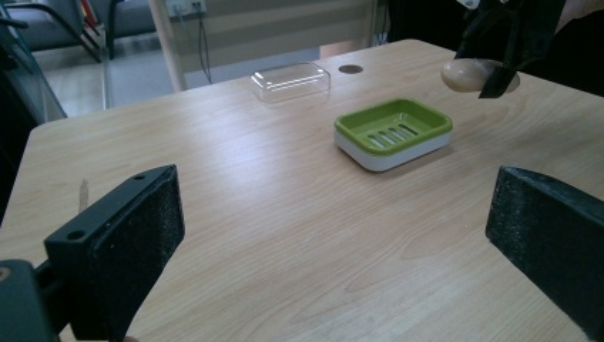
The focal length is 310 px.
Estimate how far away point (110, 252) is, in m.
0.061
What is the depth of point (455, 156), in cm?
37.7
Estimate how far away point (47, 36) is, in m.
2.466
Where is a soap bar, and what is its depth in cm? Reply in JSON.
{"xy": [470, 73], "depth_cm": 34.7}
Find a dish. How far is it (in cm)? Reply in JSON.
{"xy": [393, 131], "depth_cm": 39.8}
